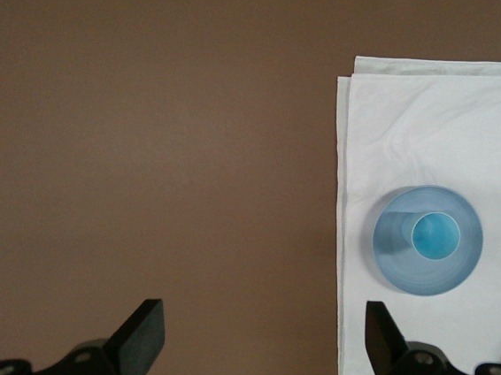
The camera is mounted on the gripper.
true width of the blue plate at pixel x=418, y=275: 19.9cm
